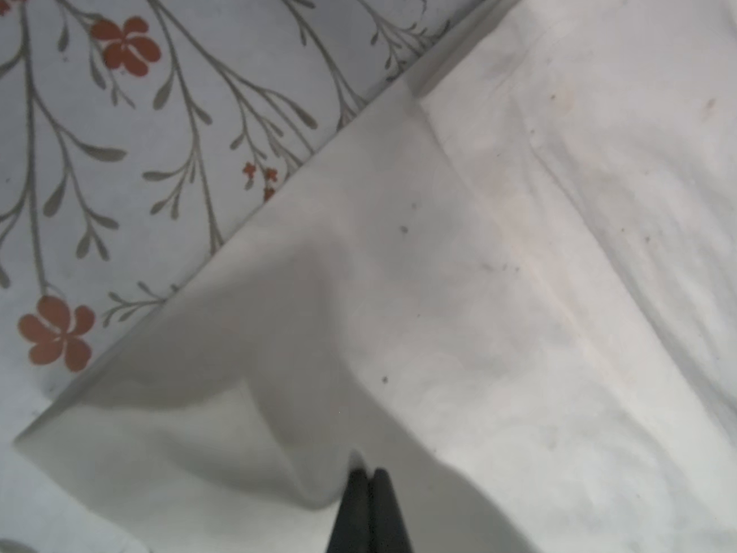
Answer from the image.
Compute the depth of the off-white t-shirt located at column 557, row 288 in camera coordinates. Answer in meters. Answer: 0.151 m
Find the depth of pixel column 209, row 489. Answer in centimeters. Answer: 11.5 cm
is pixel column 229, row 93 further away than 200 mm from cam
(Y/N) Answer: N
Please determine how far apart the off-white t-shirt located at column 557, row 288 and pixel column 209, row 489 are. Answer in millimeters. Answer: 140 mm
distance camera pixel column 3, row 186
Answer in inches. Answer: 3.9 in
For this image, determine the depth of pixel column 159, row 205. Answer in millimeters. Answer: 109 mm
